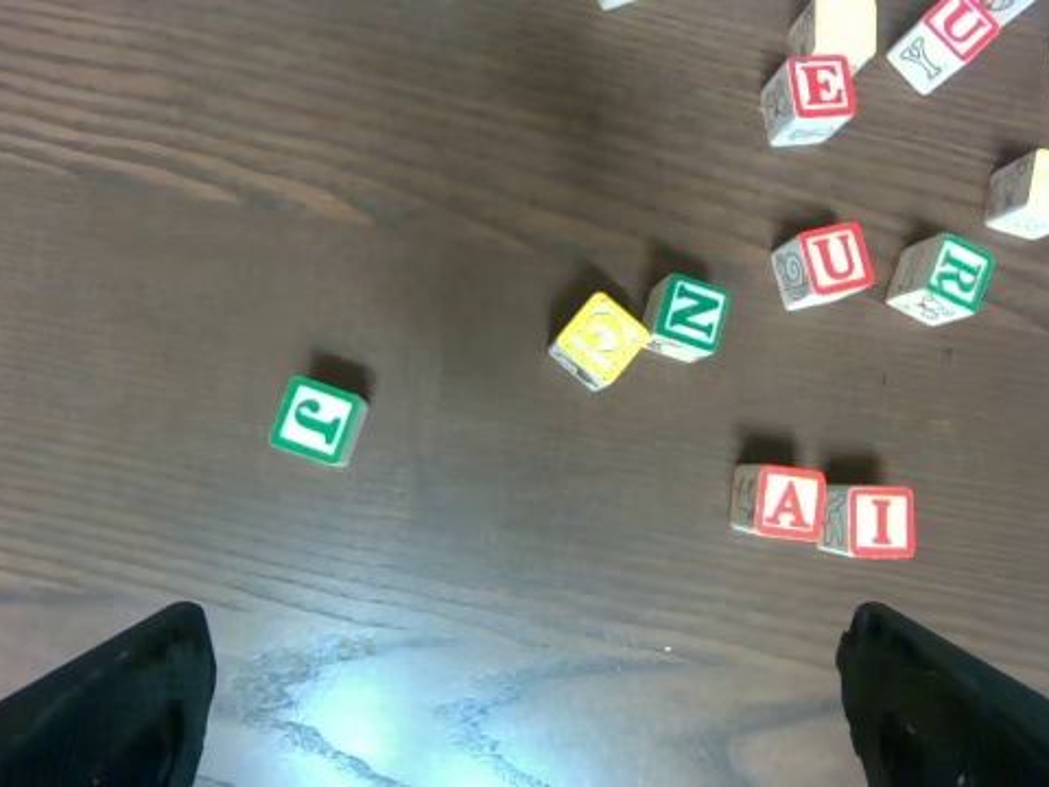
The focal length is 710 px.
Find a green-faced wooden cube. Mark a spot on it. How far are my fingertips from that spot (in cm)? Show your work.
Where the fingertips would meet: at (514, 645), depth ~ 9.5 cm
Green-faced wooden cube: at (324, 412), depth ~ 29.1 cm
Forward = object depth - fingertip depth = 29.1 - 9.5 = 19.6 cm
Right of the fingertips ~ -8.0 cm
Down from the fingertips ~ -2.6 cm
Distance = sqrt(forward**2 + right**2 + down**2) = sqrt(19.6**2 + (-8.0)**2 + (-2.6)**2) = 21.3 cm
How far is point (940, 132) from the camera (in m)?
0.363
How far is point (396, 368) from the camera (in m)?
0.326
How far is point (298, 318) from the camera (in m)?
0.324
